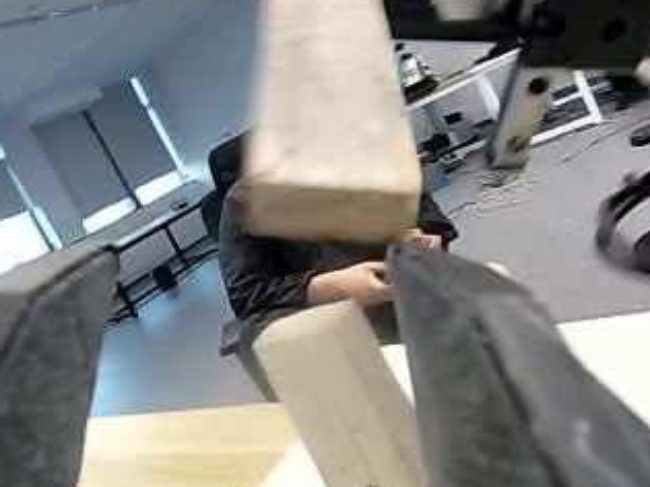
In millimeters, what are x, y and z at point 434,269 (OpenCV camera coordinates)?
(14, 3, 84)

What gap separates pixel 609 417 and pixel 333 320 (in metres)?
0.126

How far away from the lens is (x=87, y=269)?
0.081 m

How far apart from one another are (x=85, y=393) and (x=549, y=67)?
0.673 feet

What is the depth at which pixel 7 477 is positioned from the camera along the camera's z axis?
0.202ft

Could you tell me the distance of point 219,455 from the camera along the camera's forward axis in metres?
0.729

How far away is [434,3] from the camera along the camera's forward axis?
23.8 cm

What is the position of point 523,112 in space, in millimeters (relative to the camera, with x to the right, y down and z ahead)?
(75, -51, 249)

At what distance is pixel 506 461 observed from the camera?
65 millimetres

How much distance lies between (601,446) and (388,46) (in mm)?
158

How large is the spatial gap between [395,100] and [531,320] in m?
0.116

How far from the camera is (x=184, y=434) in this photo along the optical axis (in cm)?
82.3

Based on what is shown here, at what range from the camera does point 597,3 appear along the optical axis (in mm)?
221

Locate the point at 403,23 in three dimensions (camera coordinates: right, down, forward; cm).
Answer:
(2.9, -8.3, 23.7)

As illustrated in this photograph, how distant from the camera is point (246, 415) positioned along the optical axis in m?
0.795

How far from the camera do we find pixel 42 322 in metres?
0.068
